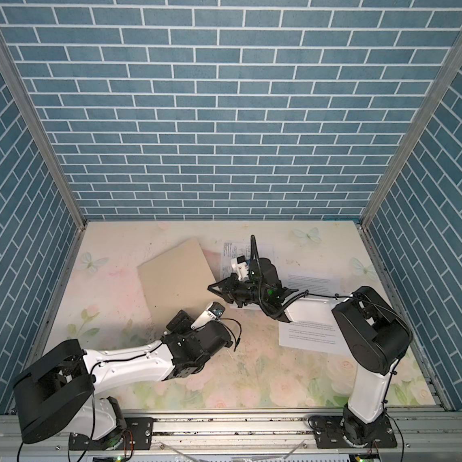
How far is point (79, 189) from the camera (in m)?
1.154
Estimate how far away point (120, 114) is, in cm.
93.1
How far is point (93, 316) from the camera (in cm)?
96.5
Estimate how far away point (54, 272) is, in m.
1.083
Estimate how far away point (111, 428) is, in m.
0.630
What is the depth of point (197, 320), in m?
0.764
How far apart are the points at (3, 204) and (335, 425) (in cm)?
105.5
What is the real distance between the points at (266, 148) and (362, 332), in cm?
71.3
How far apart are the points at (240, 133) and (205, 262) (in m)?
0.441
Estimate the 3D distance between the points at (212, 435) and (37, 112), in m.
1.063
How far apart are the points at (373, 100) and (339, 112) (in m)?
0.100
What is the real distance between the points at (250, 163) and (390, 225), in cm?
57.8
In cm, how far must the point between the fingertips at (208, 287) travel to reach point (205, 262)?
10.8
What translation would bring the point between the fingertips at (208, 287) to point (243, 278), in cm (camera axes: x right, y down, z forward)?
10.2, -3.2, -3.4
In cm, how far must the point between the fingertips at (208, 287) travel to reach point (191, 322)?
16.3
